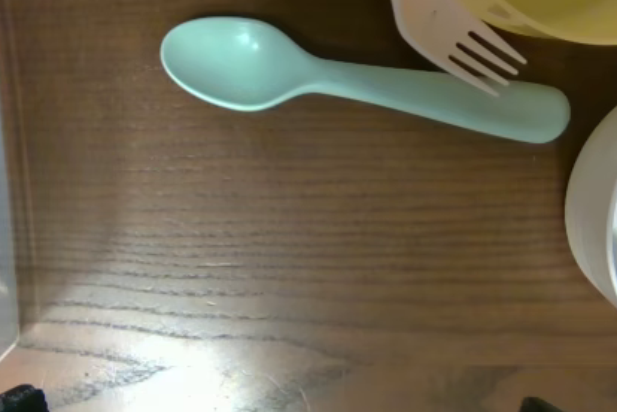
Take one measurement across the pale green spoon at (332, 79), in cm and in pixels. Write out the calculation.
True size: about 16.0 cm
Opposite edges: (161, 51), (568, 118)
Apparent size = sqrt((568 - 161)^2 + (118 - 51)^2) = 412 px
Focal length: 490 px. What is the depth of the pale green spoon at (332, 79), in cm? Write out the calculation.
Depth = focal length * true size / apparent size = 490 * 16.0 / 412 = 19.0 cm
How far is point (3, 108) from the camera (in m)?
0.19
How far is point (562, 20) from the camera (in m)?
0.18
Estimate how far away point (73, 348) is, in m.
0.22
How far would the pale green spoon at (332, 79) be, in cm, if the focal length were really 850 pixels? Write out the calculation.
Depth = focal length * true size / apparent size = 850 * 16.0 / 412 = 33.0 cm
